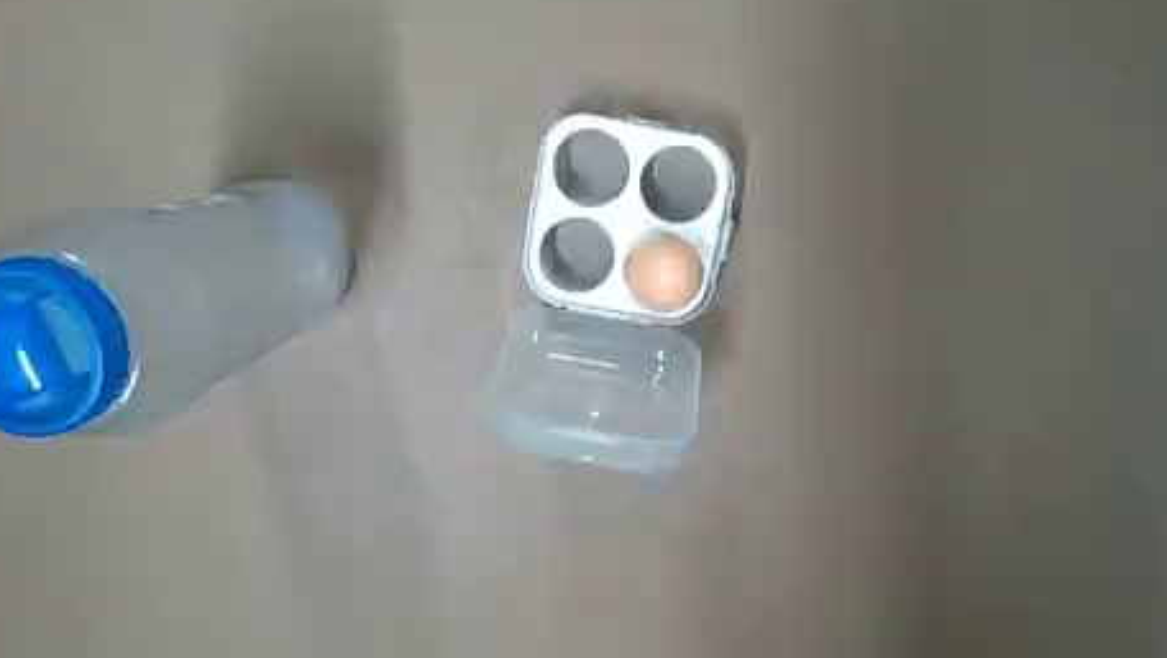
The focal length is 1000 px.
**What width must the gripper clear to close on the egg holder at (638, 180)?
[A] 22.9 centimetres
[B] 47.8 centimetres
[C] 99.9 centimetres
[D] 10.9 centimetres**
D

**How far would I have to move to get from the bottle at (111, 316) to the egg holder at (638, 180) in a straight line?
[A] 16.3 centimetres
[B] 5.7 centimetres
[C] 9.7 centimetres
[D] 27.5 centimetres**
D

**Do you think the bottle at (111, 316) or the egg holder at (638, 180) is closer to the camera?
[A] the egg holder
[B] the bottle**
B

